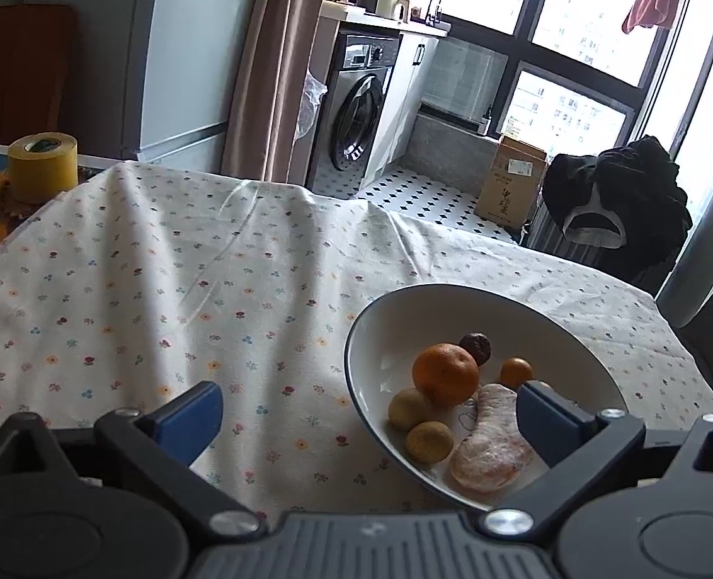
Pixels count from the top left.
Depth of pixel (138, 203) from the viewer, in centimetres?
about 41.5 centimetres
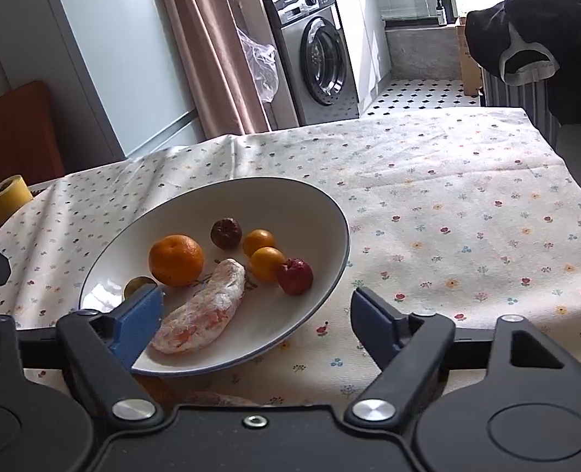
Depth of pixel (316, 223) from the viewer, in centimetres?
about 31.5 centimetres
